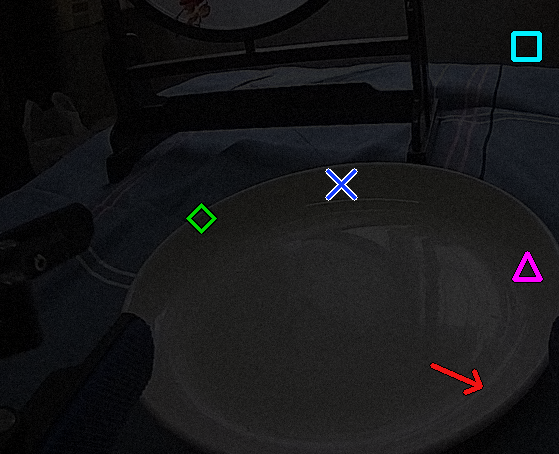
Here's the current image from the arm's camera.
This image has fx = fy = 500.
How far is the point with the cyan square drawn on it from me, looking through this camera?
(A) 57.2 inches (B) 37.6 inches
B
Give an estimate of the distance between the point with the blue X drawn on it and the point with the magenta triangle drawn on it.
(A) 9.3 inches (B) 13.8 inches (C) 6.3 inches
C
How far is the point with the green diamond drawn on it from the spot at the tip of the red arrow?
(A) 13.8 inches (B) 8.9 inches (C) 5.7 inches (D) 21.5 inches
B
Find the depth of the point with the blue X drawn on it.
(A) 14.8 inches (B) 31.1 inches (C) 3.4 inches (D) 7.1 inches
A
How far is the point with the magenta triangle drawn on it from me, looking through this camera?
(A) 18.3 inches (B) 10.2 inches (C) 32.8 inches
B
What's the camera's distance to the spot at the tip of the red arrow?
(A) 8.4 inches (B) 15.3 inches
A
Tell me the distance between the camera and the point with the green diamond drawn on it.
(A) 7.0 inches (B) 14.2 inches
B
